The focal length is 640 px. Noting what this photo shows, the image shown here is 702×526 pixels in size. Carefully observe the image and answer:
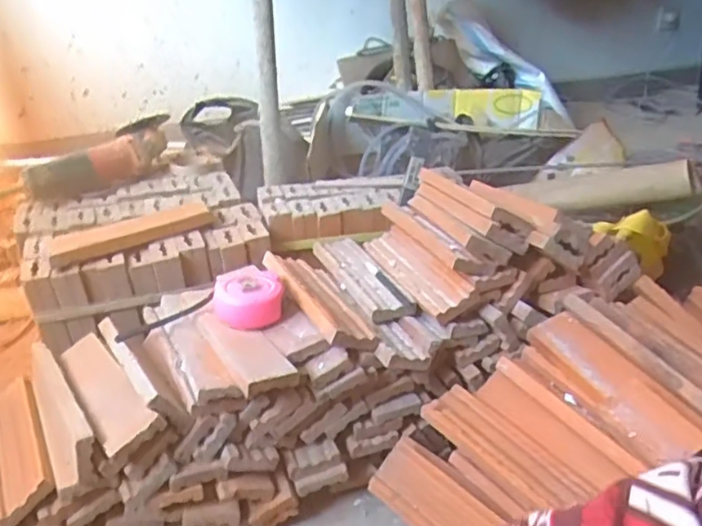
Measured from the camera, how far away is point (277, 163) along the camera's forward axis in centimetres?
143.1

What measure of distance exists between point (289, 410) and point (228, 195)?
0.456 meters

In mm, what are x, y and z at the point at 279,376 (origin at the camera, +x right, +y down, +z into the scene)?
(-75, 119, 668)

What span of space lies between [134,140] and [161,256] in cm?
28.2

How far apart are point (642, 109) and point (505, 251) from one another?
1628 millimetres

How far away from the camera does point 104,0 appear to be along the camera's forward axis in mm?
1750

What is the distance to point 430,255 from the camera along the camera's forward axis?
2.854 ft

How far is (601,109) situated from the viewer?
2.108 meters

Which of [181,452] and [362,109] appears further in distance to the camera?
[362,109]

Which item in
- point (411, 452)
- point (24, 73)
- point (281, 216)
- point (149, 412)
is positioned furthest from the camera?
point (24, 73)

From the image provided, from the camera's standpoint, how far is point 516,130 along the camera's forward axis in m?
1.454

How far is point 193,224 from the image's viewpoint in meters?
0.950

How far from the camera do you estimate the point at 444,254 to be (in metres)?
0.810

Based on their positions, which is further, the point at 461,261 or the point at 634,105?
the point at 634,105

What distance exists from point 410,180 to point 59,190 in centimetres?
56.8

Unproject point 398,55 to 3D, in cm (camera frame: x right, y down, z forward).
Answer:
(11.7, -51.2, 157.4)

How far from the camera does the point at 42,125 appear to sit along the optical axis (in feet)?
5.933

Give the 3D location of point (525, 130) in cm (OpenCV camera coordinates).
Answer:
(39.3, -29.8, 143.2)

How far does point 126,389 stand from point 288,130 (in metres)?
0.880

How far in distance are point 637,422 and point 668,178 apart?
60.9 centimetres

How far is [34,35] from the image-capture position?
174.4cm

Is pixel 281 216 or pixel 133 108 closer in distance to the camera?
pixel 281 216

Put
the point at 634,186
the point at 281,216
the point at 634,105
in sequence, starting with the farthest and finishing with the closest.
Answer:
the point at 634,105, the point at 634,186, the point at 281,216
